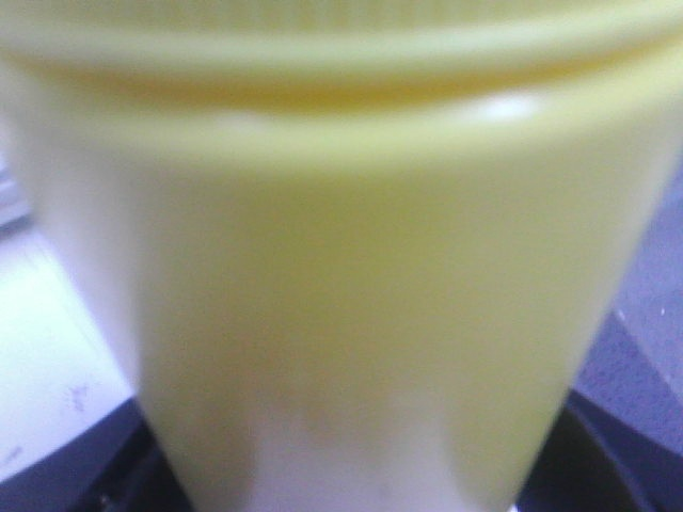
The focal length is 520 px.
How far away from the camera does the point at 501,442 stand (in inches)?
3.02

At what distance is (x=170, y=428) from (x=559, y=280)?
0.374 ft

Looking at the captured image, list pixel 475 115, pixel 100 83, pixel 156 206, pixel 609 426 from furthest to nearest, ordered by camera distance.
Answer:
pixel 475 115 → pixel 100 83 → pixel 156 206 → pixel 609 426

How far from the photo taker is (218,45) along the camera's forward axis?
0.533 ft

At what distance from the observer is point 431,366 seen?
78 mm

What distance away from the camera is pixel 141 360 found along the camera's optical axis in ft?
0.22

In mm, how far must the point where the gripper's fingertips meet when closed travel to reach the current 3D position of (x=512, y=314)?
45

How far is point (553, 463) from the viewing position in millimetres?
76

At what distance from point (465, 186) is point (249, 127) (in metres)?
0.06

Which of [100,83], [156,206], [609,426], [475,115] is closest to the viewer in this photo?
[609,426]

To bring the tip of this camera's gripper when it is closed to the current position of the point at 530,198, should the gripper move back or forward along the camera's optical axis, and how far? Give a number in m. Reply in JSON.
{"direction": "forward", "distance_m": 0.025}

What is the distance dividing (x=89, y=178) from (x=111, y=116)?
20mm

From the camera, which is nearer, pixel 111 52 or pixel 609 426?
pixel 609 426

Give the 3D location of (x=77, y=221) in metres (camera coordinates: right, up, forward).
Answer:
(-0.060, 0.005, 0.123)

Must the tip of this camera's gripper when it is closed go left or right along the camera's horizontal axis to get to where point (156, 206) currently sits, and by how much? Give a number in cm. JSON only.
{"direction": "left", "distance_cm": 3.7}

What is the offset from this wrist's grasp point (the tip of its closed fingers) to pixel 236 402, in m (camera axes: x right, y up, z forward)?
(-0.019, 0.007, -0.034)

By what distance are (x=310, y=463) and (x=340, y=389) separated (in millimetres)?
18

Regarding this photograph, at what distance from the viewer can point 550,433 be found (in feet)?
0.27

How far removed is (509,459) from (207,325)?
45 mm

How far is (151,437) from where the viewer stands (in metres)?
0.07

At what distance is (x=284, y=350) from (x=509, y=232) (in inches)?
2.87

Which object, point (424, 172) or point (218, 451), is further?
point (424, 172)

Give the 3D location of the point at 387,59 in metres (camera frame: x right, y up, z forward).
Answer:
(0.016, 0.060, 0.170)

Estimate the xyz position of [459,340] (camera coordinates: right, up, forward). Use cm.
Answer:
(1.8, -1.4, 7.8)

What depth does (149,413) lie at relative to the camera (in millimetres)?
67

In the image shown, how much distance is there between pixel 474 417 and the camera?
0.265ft

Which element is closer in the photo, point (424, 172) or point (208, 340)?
point (208, 340)
